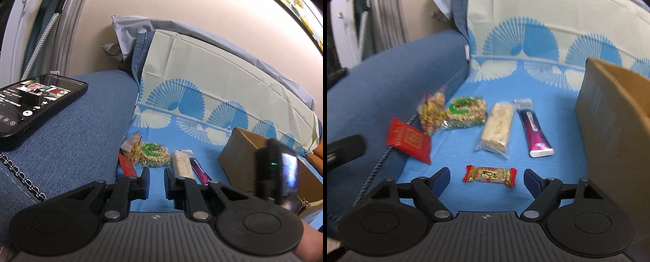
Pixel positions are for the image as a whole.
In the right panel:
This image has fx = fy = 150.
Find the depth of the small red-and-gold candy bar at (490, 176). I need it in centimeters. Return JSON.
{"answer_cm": 19.2}
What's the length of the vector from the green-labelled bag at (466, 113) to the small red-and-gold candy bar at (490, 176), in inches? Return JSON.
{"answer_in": 5.1}
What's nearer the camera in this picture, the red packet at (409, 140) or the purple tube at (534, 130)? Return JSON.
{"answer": "red packet"}
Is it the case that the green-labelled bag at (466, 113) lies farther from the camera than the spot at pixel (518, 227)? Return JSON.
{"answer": true}
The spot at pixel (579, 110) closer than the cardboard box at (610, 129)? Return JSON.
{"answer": false}
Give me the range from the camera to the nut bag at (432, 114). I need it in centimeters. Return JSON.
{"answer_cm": 25.4}
